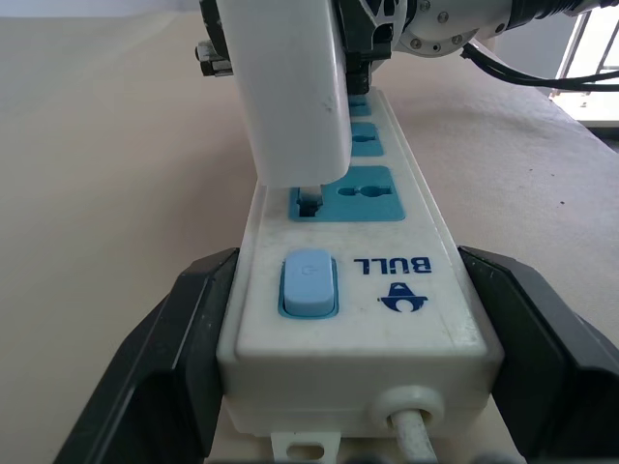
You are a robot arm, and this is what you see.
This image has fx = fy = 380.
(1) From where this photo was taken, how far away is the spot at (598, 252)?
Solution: 0.148 m
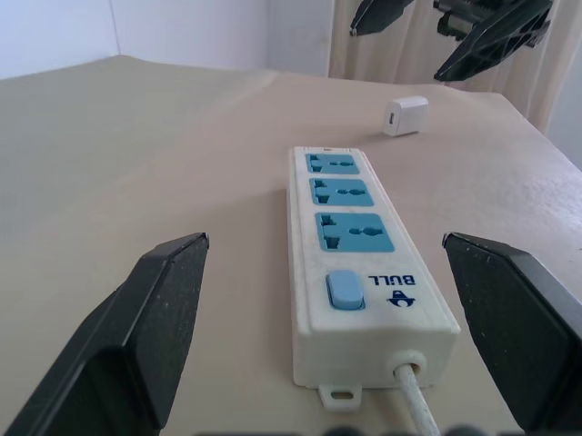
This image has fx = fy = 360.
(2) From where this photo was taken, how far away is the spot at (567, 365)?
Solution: 0.060 m
